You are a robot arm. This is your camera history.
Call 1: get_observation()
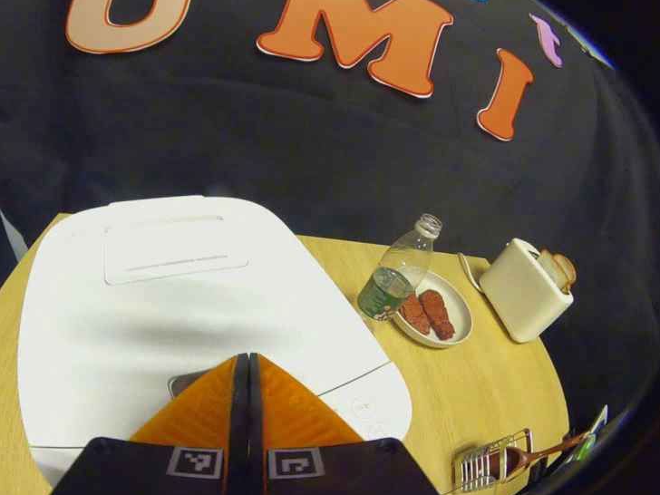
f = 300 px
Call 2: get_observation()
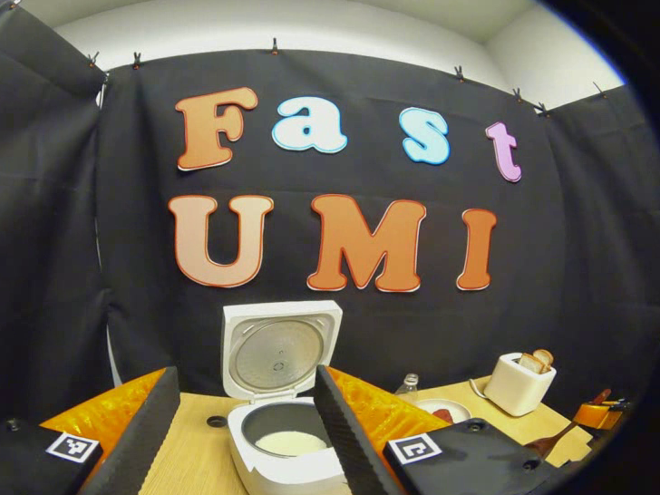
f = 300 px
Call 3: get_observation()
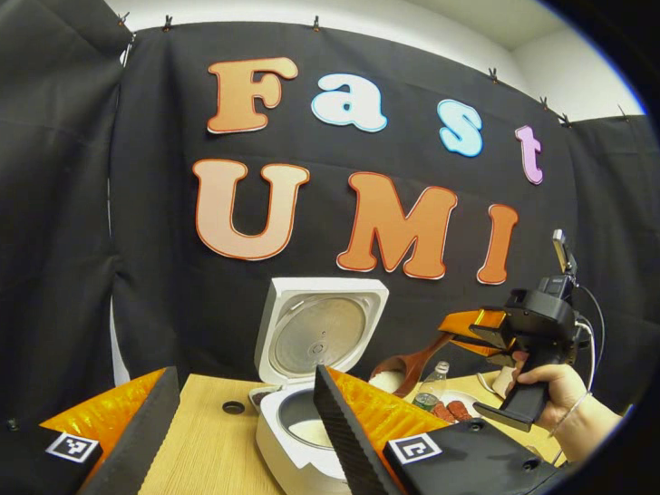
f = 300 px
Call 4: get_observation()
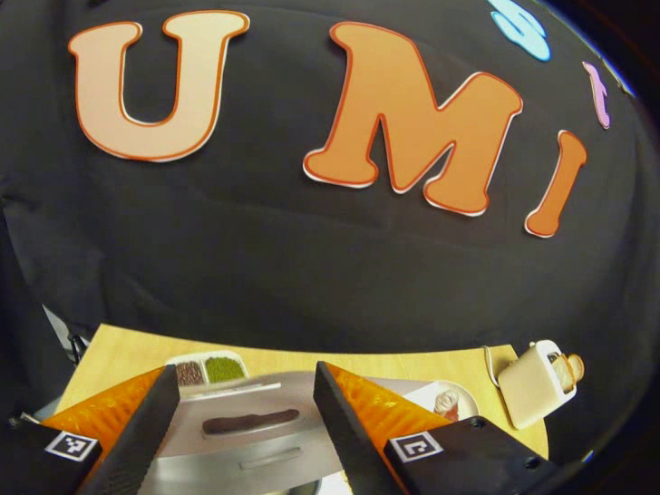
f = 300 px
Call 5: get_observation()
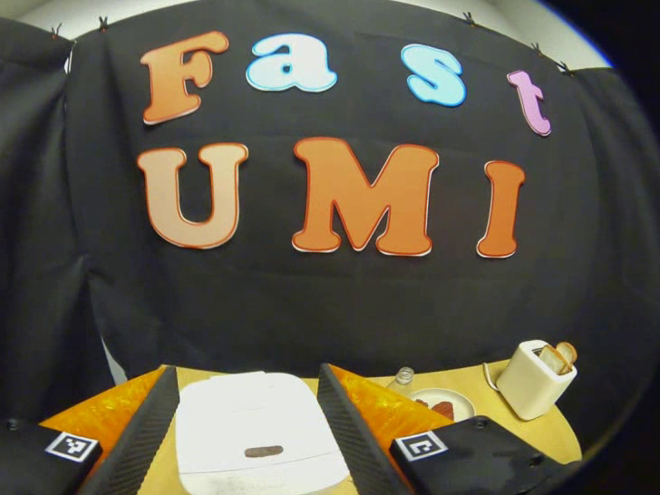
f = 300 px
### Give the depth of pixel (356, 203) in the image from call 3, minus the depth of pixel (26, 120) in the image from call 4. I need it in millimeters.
544 mm

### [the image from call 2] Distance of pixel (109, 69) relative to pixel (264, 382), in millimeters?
About 1412 mm

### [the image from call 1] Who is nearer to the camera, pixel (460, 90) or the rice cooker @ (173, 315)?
The rice cooker @ (173, 315)

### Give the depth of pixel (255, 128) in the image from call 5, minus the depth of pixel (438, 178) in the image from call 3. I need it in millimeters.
-209 mm

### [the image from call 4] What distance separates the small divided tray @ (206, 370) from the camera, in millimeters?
About 463 mm

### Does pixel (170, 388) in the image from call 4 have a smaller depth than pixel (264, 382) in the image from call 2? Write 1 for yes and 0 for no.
1

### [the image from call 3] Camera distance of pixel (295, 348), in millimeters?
About 487 mm

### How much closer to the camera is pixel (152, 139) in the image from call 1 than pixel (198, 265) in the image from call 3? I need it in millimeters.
341 mm

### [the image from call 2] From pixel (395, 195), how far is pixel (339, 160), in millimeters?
About 208 mm

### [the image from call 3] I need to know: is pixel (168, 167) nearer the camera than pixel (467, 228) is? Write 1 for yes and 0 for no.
1

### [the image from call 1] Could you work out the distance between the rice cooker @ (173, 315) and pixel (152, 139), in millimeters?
About 487 mm

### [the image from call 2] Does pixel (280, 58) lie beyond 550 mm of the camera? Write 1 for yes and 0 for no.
1

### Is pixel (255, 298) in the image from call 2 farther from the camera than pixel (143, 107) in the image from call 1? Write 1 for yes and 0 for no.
1

